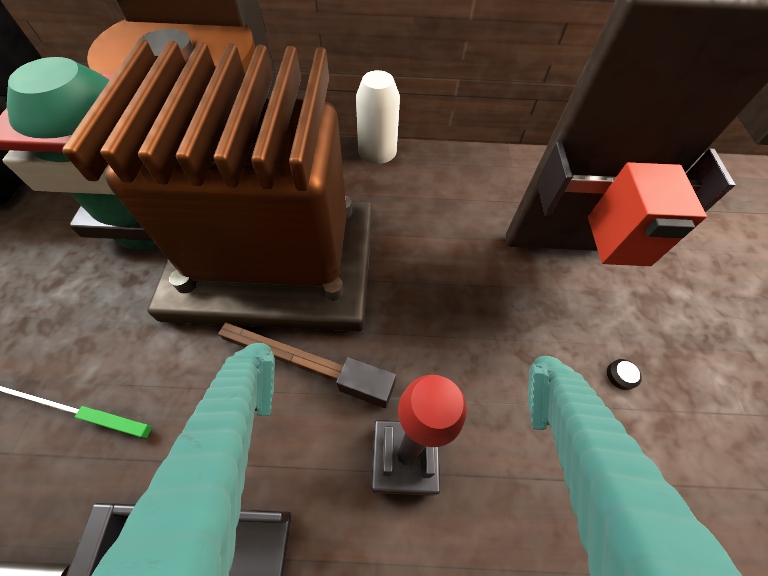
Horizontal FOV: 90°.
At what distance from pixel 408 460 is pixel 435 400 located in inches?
10.72

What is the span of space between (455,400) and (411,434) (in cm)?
4.7

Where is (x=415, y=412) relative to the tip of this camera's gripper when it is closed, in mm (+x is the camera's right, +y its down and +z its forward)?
(11, 23, -9)

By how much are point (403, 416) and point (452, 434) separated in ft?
0.130

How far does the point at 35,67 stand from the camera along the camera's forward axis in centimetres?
59.1

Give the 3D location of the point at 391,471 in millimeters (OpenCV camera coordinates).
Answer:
(10, 244, 506)

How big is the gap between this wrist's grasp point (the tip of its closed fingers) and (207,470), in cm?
19.8

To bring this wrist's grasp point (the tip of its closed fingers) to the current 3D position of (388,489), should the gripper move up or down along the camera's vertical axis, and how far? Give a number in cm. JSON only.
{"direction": "down", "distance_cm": 21.9}

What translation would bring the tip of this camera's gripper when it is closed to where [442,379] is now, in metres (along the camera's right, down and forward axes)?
(0.033, 0.001, 0.004)

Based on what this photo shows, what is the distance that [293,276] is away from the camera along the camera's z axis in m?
0.678

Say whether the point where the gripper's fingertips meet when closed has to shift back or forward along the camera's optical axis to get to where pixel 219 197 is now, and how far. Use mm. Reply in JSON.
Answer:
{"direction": "forward", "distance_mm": 217}

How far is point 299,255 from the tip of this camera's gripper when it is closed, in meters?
0.380

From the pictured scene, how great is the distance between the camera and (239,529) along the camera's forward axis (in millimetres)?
559

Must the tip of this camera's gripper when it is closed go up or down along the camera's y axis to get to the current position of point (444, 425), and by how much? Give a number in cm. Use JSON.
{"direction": "down", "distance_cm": 3.1}

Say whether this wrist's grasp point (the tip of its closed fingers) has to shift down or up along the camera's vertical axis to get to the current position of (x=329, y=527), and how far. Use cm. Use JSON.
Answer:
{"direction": "down", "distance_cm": 29.0}

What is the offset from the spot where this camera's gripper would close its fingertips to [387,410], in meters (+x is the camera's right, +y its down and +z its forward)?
(-0.006, 0.142, 0.368)

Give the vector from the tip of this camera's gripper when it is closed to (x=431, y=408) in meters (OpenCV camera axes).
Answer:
(0.023, 0.019, -0.010)

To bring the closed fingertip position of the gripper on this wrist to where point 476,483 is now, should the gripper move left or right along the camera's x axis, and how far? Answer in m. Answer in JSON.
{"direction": "right", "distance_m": 0.135}

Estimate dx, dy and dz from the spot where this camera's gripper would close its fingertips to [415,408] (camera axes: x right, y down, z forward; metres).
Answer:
(0.011, 0.020, -0.007)

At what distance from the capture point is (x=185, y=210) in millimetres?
537
